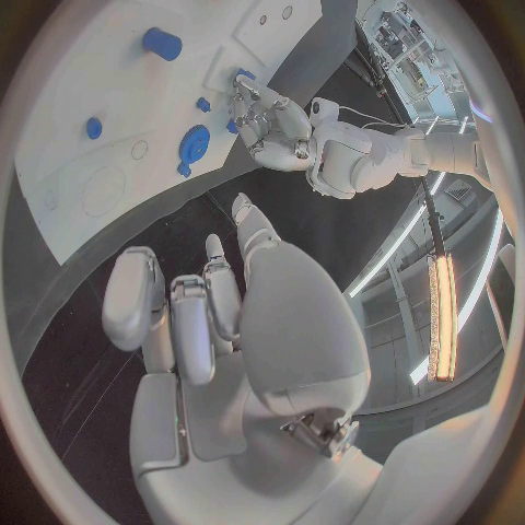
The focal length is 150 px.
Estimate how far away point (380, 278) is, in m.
2.214
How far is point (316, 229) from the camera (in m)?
1.030
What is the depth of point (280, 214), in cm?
102.9
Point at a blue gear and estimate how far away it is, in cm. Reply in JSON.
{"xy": [194, 147], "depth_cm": 20.0}
